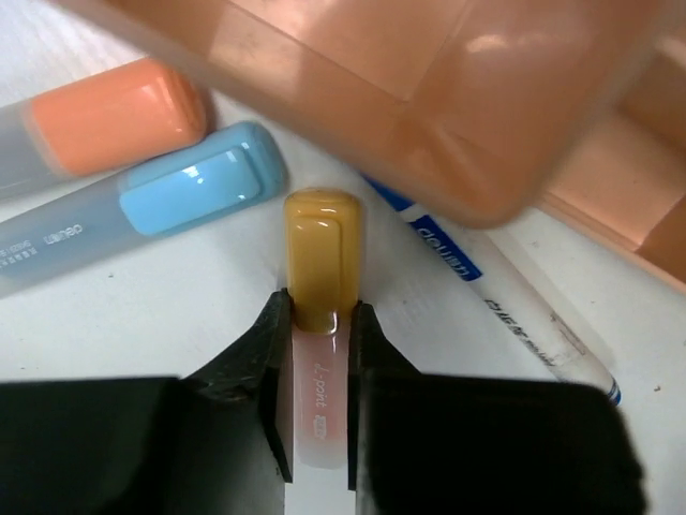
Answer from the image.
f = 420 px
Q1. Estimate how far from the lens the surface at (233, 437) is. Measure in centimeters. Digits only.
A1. 6.5

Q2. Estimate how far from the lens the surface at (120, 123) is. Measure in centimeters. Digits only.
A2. 11.0

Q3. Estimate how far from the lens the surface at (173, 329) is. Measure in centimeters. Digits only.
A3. 16.1

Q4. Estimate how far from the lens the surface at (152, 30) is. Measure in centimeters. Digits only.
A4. 11.3

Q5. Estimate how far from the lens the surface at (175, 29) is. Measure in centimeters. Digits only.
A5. 11.3

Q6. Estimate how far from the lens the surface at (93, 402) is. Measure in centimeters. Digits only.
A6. 3.5

